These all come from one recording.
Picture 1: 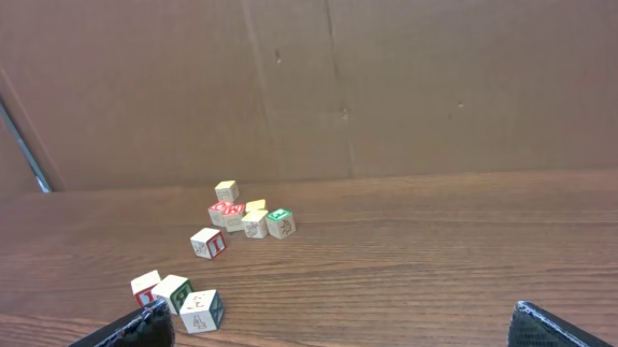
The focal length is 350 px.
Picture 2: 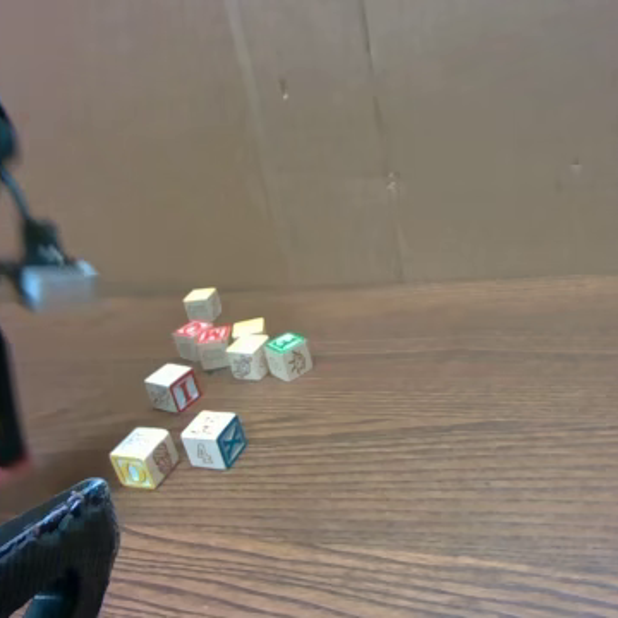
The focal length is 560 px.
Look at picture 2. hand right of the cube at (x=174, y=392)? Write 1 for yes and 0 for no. 1
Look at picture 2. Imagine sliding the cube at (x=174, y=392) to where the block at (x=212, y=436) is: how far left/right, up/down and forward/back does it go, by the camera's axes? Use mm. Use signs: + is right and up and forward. [+56, -19, -79]
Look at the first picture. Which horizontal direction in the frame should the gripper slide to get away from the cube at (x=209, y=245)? right
